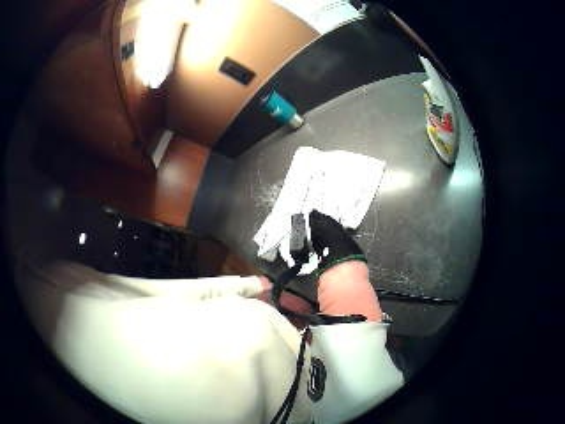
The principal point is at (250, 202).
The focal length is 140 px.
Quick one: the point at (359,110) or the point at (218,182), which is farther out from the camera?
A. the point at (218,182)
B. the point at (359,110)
A
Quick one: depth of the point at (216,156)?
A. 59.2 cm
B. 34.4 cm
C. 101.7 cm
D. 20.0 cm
C
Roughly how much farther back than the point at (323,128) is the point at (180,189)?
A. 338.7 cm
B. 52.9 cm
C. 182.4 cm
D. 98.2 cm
B
